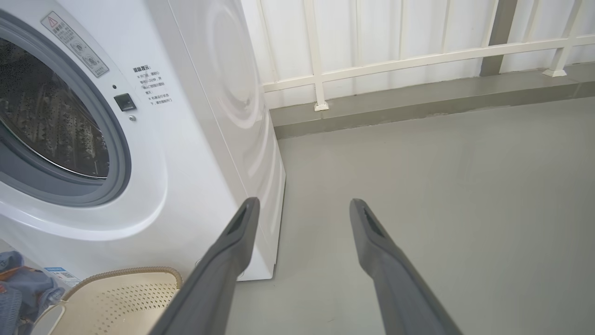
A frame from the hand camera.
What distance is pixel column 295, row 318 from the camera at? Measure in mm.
438 mm
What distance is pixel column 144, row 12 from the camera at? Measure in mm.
221 mm
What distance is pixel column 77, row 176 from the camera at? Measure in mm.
432 mm
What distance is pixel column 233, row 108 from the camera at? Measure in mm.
408 mm
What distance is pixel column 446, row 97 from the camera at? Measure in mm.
938 mm
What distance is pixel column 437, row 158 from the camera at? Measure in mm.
739 mm
